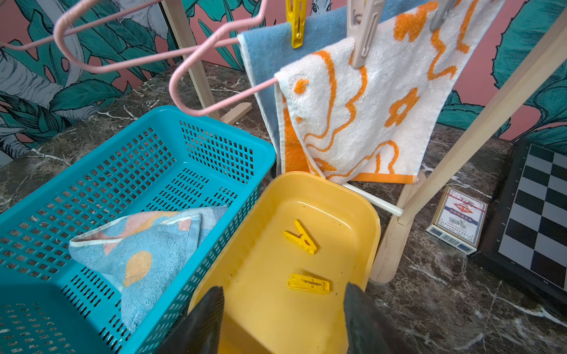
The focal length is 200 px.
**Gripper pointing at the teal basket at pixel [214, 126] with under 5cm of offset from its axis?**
No.

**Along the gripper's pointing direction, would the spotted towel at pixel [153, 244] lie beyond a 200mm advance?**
No.

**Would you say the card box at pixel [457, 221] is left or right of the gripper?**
right

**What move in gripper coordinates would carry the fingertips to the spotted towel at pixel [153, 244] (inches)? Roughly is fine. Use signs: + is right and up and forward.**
[-7, -4, 5]

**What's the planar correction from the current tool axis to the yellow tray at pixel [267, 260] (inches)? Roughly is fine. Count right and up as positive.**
[-1, -6]

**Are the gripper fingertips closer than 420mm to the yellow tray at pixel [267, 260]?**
Yes.

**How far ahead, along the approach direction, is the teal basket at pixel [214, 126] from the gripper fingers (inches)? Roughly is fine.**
10

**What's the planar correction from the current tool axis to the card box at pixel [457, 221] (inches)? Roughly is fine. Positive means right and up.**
[11, -4]

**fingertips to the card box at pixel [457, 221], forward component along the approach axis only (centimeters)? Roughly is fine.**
18

